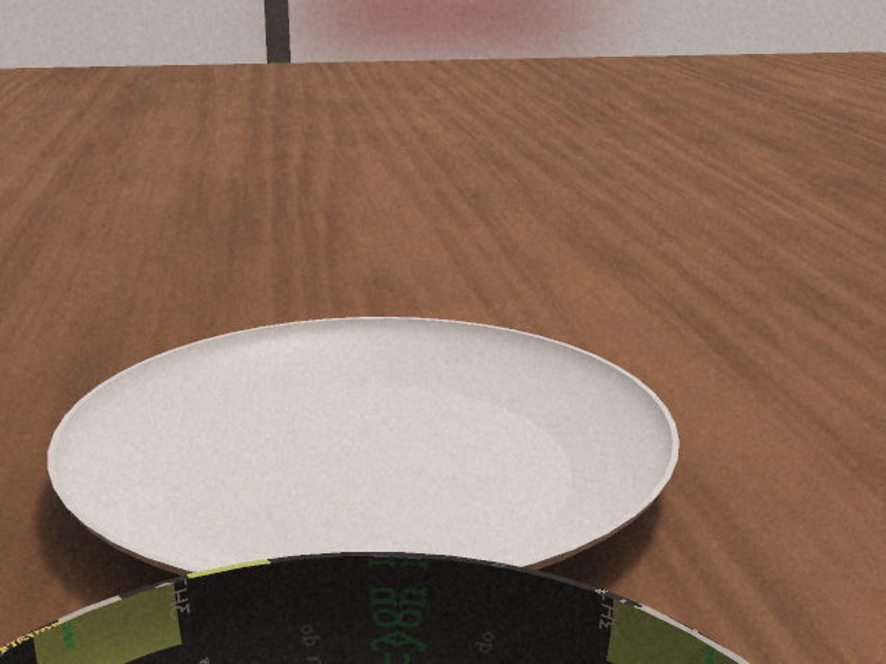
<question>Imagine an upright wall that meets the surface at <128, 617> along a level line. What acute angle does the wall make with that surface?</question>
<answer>2°</answer>
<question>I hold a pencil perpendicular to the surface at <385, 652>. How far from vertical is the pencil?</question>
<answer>69°</answer>
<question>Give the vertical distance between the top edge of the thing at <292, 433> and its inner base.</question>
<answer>1 cm</answer>
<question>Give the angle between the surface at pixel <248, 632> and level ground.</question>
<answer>78°</answer>
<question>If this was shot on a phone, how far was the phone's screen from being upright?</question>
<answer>20°</answer>
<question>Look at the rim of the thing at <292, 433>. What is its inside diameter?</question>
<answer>13 cm</answer>
